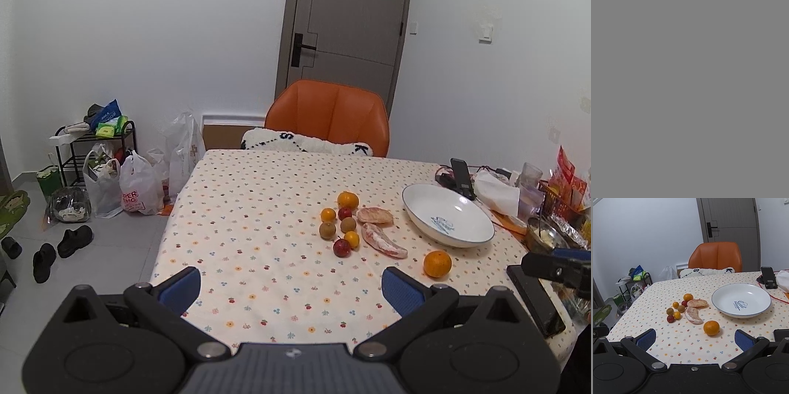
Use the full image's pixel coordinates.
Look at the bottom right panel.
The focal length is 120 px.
Could you tell me the width of the lone orange at (711,327)? No need to be exact.
44 mm

I need to know which is nearer the camera, the white bowl at (741,289) or the lone orange at (711,327).
the lone orange

Depth estimate for the stand at (769,279), please. No need to be exact.
487 mm

